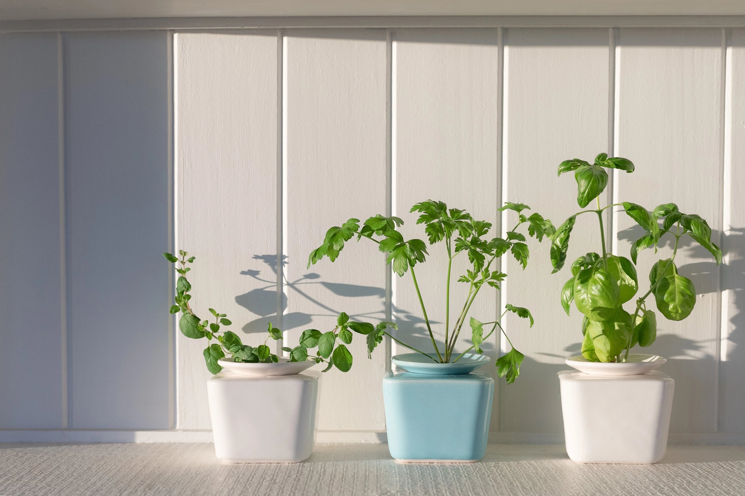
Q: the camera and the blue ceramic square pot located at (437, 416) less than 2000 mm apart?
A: yep
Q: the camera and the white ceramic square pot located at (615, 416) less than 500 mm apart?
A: nope
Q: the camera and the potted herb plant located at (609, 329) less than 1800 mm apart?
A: yep
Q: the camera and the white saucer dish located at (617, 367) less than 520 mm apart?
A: nope
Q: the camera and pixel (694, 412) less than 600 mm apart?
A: nope
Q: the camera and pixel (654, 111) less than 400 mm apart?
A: nope
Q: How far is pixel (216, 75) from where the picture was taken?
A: 876 mm
